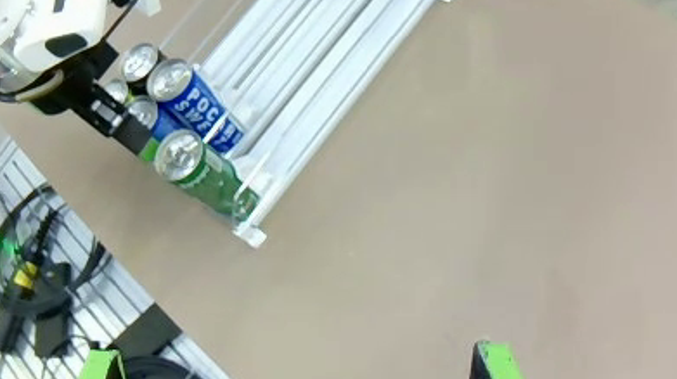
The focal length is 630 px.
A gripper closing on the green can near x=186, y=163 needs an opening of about 47 mm.
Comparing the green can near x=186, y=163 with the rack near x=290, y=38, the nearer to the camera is the green can.
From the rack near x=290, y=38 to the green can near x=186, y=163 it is 264 mm.
